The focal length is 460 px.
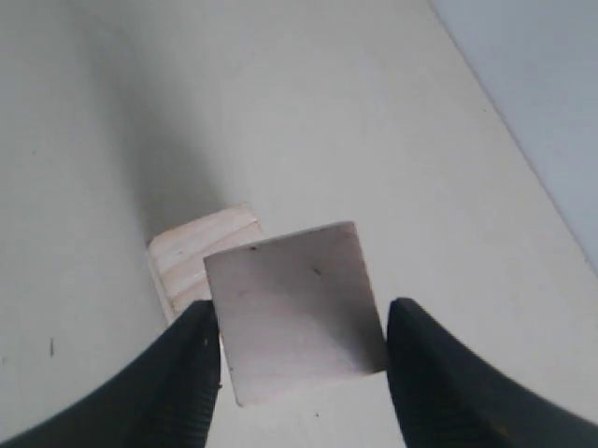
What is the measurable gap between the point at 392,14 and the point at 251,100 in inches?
8.15

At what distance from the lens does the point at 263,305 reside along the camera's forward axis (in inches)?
4.66

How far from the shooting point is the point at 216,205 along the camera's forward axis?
16.31 inches

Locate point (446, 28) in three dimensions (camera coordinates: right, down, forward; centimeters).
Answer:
(17.3, -20.7, 54.1)

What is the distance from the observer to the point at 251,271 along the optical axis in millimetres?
119

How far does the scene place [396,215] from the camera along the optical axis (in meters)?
0.45

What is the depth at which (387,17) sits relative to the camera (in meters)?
0.53

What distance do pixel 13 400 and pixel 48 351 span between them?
3.9 cm

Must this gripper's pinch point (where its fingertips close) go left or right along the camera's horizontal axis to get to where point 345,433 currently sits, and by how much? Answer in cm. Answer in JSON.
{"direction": "right", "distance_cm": 3.6}

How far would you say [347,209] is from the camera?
17.21 inches

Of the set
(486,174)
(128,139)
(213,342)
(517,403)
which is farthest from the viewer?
(486,174)

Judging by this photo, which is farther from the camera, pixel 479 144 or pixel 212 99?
pixel 479 144

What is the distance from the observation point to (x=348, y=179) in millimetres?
448

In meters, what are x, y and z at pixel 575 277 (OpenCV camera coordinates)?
(0.275, 0.071, 0.462)

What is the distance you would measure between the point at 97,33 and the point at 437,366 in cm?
46.9

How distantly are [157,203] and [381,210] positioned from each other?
208mm

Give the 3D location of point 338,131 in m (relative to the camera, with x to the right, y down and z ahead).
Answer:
(0.041, -0.076, 0.465)

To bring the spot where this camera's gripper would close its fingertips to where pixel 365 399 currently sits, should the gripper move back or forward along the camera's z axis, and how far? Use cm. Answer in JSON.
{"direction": "forward", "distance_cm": 26.3}

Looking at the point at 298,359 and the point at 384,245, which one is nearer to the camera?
the point at 298,359

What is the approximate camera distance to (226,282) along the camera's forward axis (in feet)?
0.39

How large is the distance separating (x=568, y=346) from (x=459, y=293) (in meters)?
0.12

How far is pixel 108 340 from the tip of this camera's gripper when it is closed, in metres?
0.29

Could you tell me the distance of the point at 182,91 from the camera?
446 millimetres

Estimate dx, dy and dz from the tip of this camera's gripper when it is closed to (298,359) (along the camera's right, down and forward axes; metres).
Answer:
(-0.001, 0.006, -0.002)

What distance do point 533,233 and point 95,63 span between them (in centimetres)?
46.0

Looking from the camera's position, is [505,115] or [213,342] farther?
[505,115]

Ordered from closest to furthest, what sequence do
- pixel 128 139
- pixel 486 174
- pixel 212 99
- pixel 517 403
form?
pixel 517 403
pixel 128 139
pixel 212 99
pixel 486 174
